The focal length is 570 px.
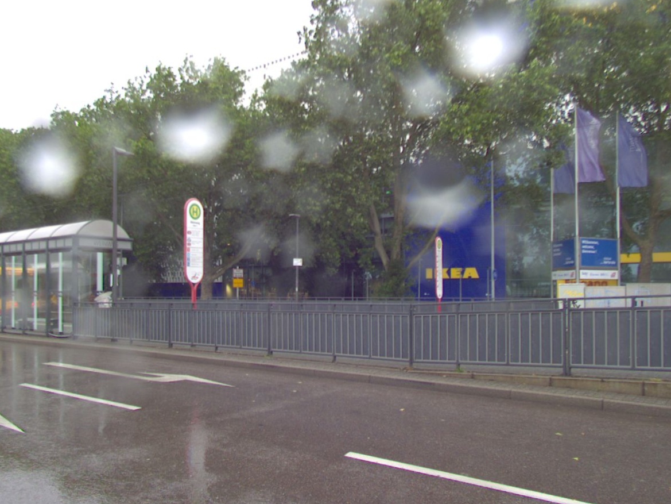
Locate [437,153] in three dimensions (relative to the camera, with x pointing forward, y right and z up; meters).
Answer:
(28.32, 4.77, 4.54)

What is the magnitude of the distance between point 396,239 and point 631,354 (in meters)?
29.3

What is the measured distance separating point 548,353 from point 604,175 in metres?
31.2

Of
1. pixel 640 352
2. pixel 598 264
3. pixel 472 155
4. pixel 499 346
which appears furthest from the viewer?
pixel 598 264

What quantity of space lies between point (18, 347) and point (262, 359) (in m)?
7.73

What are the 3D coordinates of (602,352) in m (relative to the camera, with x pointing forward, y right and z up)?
(7.27, 3.21, -1.19)

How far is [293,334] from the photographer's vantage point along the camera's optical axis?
10061 millimetres

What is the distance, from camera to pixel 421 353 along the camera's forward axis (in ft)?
28.1

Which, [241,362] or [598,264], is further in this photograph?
[598,264]

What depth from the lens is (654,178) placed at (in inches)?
1485

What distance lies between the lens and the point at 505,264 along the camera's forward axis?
191 ft

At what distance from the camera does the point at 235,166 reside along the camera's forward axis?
39.9m

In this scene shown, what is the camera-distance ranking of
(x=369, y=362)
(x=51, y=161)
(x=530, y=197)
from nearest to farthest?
1. (x=369, y=362)
2. (x=530, y=197)
3. (x=51, y=161)

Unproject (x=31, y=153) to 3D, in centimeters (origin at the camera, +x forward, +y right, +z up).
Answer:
(4424, -2448, 779)

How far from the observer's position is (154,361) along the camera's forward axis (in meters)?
10.9

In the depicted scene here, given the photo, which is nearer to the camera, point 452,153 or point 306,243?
point 452,153

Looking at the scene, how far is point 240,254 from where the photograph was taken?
160ft

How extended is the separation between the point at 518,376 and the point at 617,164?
28678mm

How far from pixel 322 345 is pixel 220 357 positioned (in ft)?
6.94

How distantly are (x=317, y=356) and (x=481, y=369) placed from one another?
2880 millimetres

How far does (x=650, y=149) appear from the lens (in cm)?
3935

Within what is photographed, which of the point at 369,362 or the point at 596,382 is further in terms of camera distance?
the point at 369,362

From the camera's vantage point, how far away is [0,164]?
5194 cm
